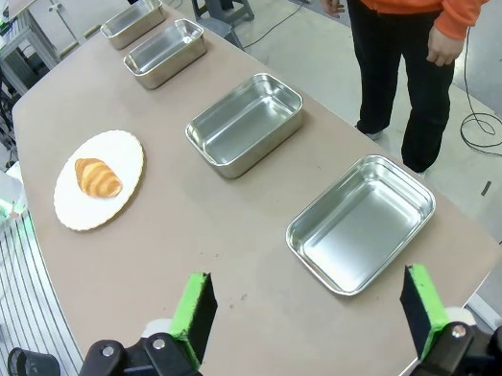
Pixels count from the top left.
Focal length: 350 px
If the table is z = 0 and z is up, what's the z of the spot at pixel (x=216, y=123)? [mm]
16 millimetres
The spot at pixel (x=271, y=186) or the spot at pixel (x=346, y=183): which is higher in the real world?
the spot at pixel (x=346, y=183)
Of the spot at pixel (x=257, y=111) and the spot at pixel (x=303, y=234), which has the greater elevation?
the spot at pixel (x=303, y=234)
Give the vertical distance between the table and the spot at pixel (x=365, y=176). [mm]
21 millimetres
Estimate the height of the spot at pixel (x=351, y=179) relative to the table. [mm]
40 millimetres
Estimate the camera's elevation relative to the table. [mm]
458 millimetres
